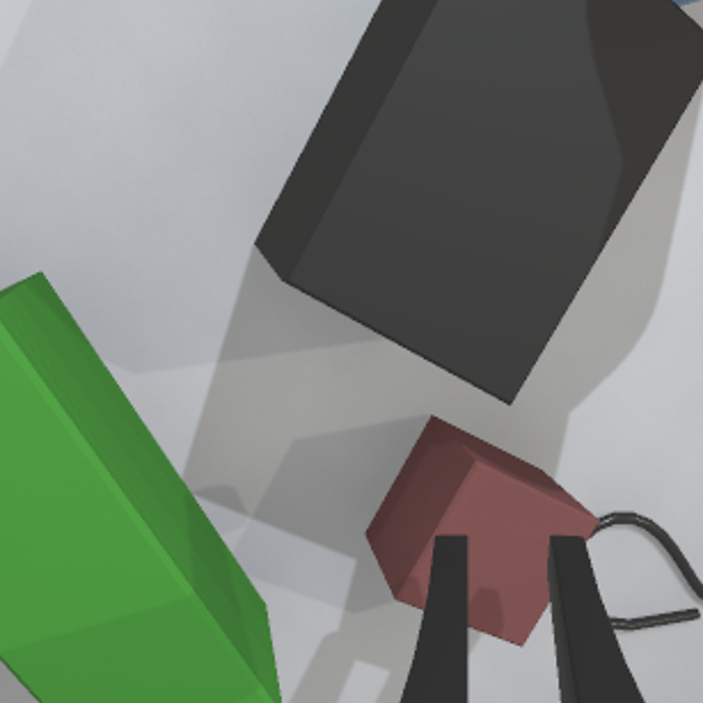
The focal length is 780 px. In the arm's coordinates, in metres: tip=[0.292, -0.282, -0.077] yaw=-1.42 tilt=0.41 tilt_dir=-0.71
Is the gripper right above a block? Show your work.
Block: at (491, 520)
Spot straight below the gripper: (474, 510)
Offset right in the picture: about 0.004 m
Offset up in the picture: about -0.004 m
Picture right, in the arm's axes = (cos(yaw), sin(yaw)) = (cos(-1.42), sin(-1.42)) = (0.150, -0.989)
Picture up, in the arm's axes = (-sin(yaw), cos(yaw)) = (0.989, 0.150)
Move = offset right * picture right + offset up * picture up = 0.004 * (0.150, -0.989) + (-0.004) * (0.989, 0.150) = (-0.003, -0.005) m
Target = tip + move = (0.292, -0.282) + (-0.003, -0.005) = (0.289, -0.287) m
Length of the move = sqrt((-0.003)^2 + (-0.005)^2) = 0.006 m
Lined up (within 0.02 m)? 0.006 < 0.02, so yes
